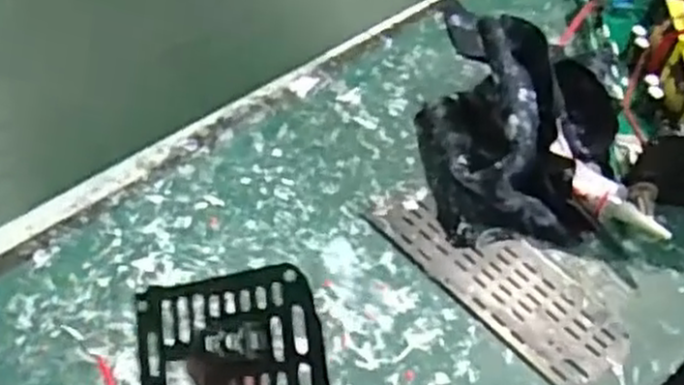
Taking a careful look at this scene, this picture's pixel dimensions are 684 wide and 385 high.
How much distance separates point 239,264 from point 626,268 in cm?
21.9

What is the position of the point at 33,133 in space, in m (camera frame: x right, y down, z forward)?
(-0.403, -0.076, 1.025)

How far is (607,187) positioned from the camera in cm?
43.6

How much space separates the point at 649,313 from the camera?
1.374ft

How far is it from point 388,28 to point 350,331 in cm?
23.1

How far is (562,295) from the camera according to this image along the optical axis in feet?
1.382

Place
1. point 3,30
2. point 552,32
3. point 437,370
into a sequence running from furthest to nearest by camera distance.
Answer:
point 3,30 > point 552,32 > point 437,370

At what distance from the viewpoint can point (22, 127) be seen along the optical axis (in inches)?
40.02

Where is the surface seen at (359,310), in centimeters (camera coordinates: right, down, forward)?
(0.9, 6.2, 41.1)

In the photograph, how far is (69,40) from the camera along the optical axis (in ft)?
3.354

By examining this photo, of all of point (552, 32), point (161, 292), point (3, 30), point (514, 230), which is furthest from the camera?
point (3, 30)

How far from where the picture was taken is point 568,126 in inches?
18.73

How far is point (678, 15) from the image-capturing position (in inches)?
19.68

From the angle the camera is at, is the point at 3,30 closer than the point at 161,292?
No

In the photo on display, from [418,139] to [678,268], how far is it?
170mm

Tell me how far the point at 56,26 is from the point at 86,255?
682 millimetres

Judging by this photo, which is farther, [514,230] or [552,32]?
[552,32]

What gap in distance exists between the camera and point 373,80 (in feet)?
1.660

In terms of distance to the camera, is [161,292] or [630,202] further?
[630,202]

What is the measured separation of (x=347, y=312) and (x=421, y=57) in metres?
0.199

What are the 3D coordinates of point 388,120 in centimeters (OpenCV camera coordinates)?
(2.9, -4.6, 48.9)

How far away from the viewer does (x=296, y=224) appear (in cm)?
43.8

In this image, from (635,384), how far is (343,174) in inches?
7.78
